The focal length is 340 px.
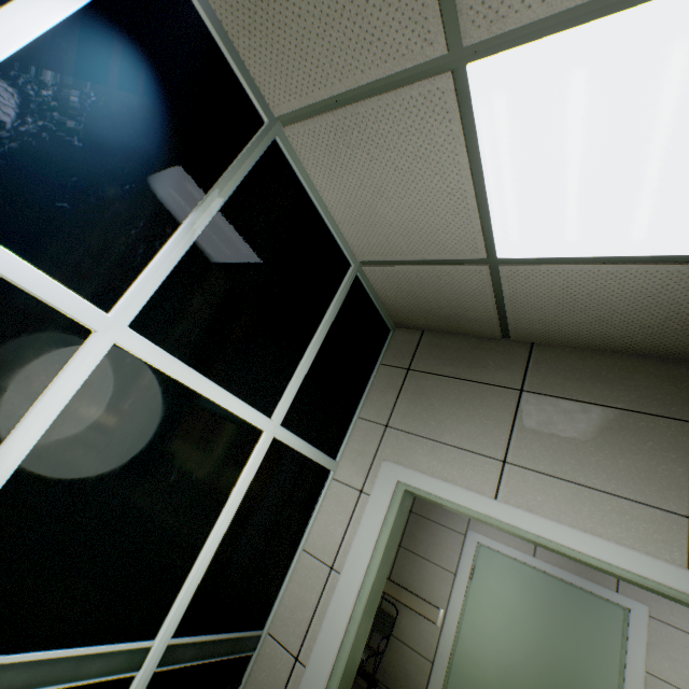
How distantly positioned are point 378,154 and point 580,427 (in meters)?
1.88

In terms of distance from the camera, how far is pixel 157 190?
1.34 m

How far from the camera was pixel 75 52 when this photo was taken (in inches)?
43.1

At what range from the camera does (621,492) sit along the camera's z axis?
1771 millimetres

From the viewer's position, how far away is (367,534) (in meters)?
2.18

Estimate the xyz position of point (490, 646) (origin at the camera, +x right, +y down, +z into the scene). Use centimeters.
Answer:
(169, 349, 398)

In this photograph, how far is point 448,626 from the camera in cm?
424

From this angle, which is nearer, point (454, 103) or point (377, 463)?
point (454, 103)

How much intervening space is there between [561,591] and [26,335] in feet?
17.6

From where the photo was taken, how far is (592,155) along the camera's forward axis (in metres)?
1.29

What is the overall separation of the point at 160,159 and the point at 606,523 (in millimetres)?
2626

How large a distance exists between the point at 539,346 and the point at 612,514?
3.47 ft

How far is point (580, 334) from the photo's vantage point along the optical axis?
2141 mm

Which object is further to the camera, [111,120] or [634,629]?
[634,629]

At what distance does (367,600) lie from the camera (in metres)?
2.01

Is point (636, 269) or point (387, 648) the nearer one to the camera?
point (636, 269)

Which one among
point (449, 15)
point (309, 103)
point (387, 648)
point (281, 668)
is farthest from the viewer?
point (387, 648)

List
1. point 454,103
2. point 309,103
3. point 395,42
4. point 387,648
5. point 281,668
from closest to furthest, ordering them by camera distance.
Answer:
point 395,42, point 454,103, point 309,103, point 281,668, point 387,648

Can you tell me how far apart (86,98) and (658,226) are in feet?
7.13

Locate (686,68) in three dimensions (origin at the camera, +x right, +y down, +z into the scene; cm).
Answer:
(100, -81, 100)

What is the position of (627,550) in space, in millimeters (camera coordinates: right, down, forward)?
(1339, 977, 1632)

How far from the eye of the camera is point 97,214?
119 centimetres

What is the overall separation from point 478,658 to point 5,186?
5642 millimetres
